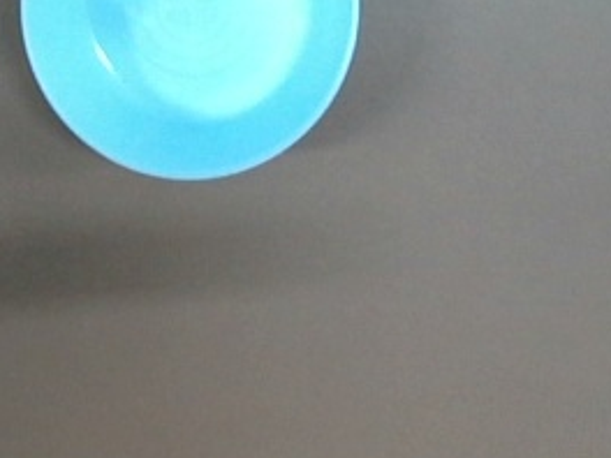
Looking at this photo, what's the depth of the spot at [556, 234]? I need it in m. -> 0.402 metres
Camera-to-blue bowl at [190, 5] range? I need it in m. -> 0.360 metres
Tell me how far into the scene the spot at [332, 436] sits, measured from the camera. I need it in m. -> 0.425 metres
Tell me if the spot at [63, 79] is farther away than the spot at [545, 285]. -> no
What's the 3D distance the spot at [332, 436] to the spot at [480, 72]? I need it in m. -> 0.177 metres
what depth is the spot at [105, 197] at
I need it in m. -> 0.382 metres
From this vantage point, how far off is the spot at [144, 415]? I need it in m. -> 0.415 metres
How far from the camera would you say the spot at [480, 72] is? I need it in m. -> 0.378 metres
